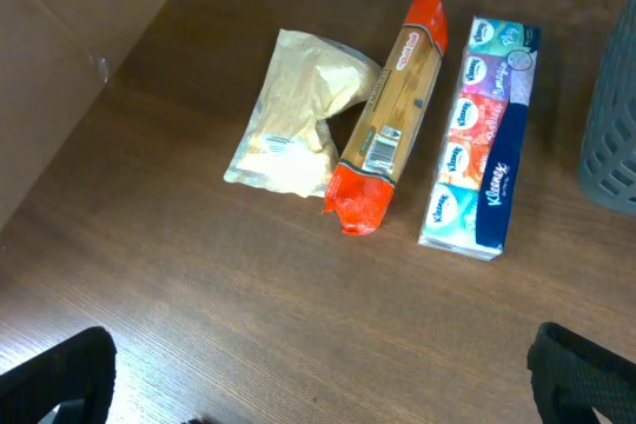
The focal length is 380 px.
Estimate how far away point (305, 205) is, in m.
0.441
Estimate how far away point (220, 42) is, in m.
0.547
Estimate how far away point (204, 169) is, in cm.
47.6
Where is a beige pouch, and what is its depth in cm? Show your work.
Location: (322, 75)
Endpoints: (276, 191), (333, 41)
Apparent span = sqrt((333 - 276)^2 + (191 - 41)^2) = 160 px
Physical span: about 19.6 cm
Distance from the camera = focal length * physical span / apparent span = 380 * 19.6 / 160 = 46.6 cm
